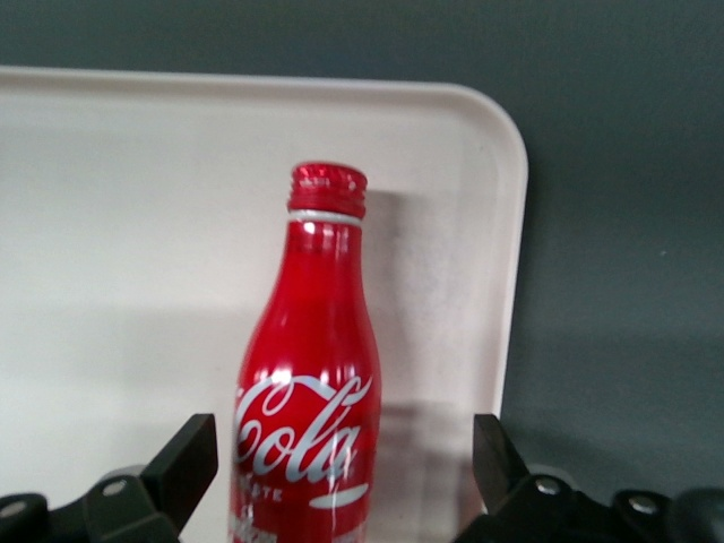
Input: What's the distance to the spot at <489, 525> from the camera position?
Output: about 0.075 meters
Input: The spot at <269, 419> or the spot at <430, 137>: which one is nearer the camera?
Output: the spot at <269, 419>
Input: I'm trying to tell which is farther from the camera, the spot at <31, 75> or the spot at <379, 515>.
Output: the spot at <31, 75>
